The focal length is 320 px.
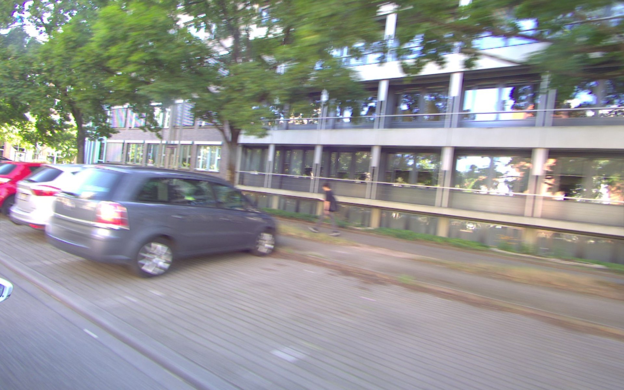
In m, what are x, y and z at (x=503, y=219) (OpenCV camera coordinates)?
(8.48, 0.70, 14.28)

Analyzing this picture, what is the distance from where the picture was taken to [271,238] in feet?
24.0

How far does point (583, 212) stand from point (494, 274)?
10225 mm

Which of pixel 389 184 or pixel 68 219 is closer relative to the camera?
pixel 68 219

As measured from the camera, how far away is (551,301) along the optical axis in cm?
550

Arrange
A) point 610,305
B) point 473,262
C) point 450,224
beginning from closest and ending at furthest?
1. point 610,305
2. point 473,262
3. point 450,224

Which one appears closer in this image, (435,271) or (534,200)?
(435,271)

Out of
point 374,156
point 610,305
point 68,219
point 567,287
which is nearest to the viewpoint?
point 68,219

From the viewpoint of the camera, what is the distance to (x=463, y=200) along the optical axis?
1638 cm

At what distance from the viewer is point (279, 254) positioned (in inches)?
297

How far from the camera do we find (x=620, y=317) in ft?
16.3

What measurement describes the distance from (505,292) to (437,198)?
465 inches

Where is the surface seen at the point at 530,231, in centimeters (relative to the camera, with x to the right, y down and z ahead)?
(995, 121, 1467)

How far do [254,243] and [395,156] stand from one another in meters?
13.4

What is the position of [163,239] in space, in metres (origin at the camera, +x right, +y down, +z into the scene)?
(-2.35, 0.54, 5.04)

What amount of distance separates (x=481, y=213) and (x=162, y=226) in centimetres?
1413

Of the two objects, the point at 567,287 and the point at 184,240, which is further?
the point at 567,287

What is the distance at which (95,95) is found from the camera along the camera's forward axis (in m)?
9.77

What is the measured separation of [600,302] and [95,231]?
820cm

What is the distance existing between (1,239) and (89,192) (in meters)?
3.62

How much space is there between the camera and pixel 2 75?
39.0 feet

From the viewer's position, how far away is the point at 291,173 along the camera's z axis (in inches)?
875

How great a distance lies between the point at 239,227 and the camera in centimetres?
625
